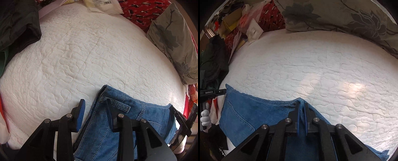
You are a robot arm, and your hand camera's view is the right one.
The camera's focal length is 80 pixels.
distance pixel (357,54) and pixel (292,83)
Give it in m. Just the number. 0.187
Does pixel (351,41) lie farther from the camera than pixel (268,41)? no
How far away from the viewer does pixel (292,83) sit in m? Just the number. 0.160
Which of these is closer to the viewer: pixel (357,54) or pixel (278,51)? pixel (357,54)
Range to pixel (283,21) in m? Just the number. 0.319
Let me know the depth of pixel (338,69). Give it in m. Just the number. 0.147
Measure how far pixel (338,69) and pixel (268,41) are from each other. Give it in m. Just the number. 0.321
